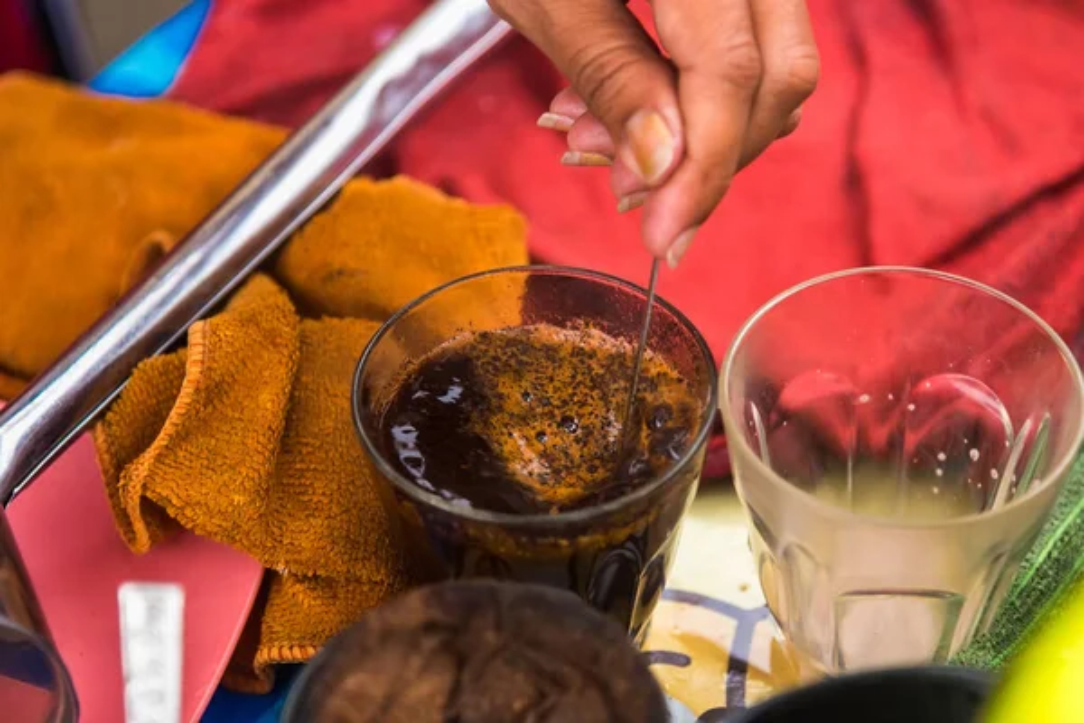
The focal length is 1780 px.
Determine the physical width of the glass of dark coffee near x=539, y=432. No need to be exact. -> roughly 0.08 m
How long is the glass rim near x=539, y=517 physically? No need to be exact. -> roughly 0.08 m
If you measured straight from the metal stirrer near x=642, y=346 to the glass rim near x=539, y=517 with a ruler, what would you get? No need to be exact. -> roughly 0.06 m
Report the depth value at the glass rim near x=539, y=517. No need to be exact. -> roughly 0.36 m
